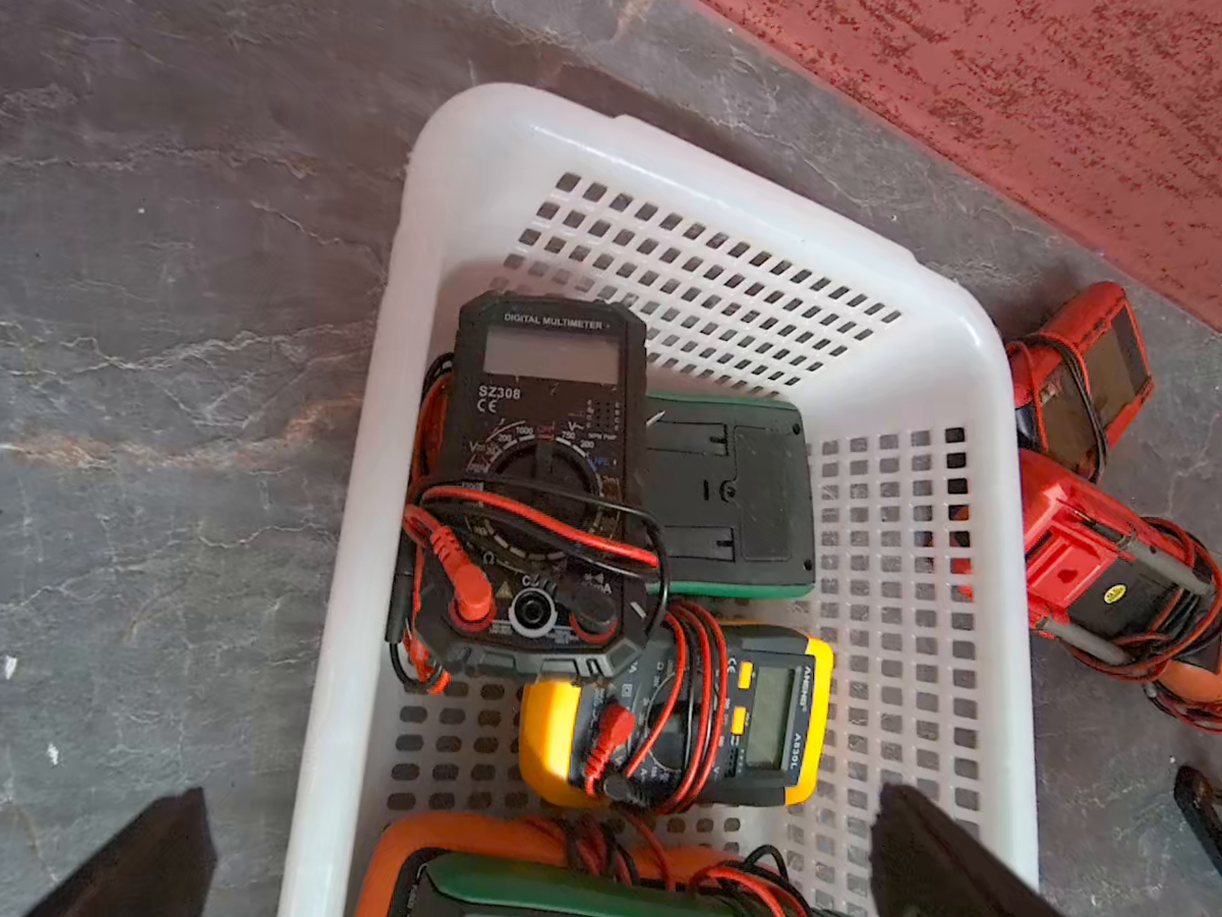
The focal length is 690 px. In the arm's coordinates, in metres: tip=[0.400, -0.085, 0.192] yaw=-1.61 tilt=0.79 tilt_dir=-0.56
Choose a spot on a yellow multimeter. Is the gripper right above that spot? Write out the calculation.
Yellow multimeter: at (776, 658)
Where the gripper would land: (319, 678)
Error right in the picture ≈ 0.175 m
Error up in the picture ≈ 0.001 m
Picture right, in the arm's axes = (cos(yaw), sin(yaw)) = (cos(-1.61), sin(-1.61)) = (-0.039, -0.999)
Picture up, in the arm's axes = (-sin(yaw), cos(yaw)) = (0.999, -0.039)
Move = error right * picture right + error up * picture up = 0.175 * (-0.039, -0.999) + 0.001 * (0.999, -0.039) = (-0.006, -0.175) m
New position = tip + move = (0.400, -0.085) + (-0.006, -0.175) = (0.394, -0.260) m
Distance to move = sqrt((-0.006)^2 + (-0.175)^2) = 0.175 m
Lined up (within 0.02 m)? 0.175 >= 0.02, so no
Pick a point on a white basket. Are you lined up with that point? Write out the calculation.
White basket: at (566, 201)
Where the gripper would land: (319, 678)
Error right in the picture ≈ 0.057 m
Error up in the picture ≈ 0.148 m
Picture right, in the arm's axes = (cos(yaw), sin(yaw)) = (cos(-1.61), sin(-1.61)) = (-0.039, -0.999)
Picture up, in the arm's axes = (-sin(yaw), cos(yaw)) = (0.999, -0.039)
Move = error right * picture right + error up * picture up = 0.057 * (-0.039, -0.999) + 0.148 * (0.999, -0.039) = (0.146, -0.063) m
New position = tip + move = (0.400, -0.085) + (0.146, -0.063) = (0.546, -0.148) m
Distance to move = sqrt(0.146^2 + (-0.063)^2) = 0.159 m
Lined up (within 0.02 m)? 0.159 >= 0.02, so no
